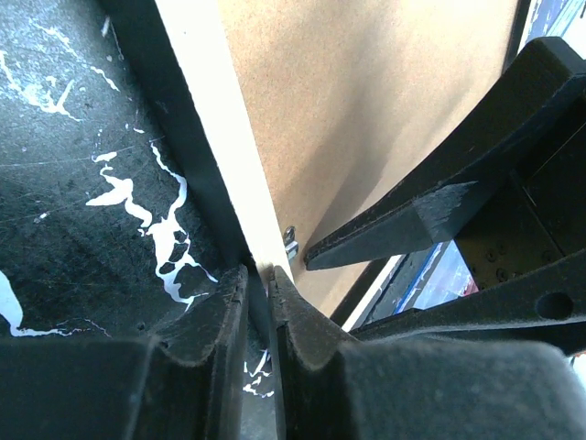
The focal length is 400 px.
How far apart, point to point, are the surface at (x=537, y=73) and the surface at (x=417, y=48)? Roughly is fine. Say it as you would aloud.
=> Eight centimetres
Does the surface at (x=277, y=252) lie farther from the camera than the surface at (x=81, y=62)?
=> Yep
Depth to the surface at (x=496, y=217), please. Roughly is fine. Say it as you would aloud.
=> Eighteen centimetres
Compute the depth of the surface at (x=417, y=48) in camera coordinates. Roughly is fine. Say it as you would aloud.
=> Twenty centimetres
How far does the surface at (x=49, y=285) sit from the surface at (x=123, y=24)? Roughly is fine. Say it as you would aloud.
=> Seven centimetres
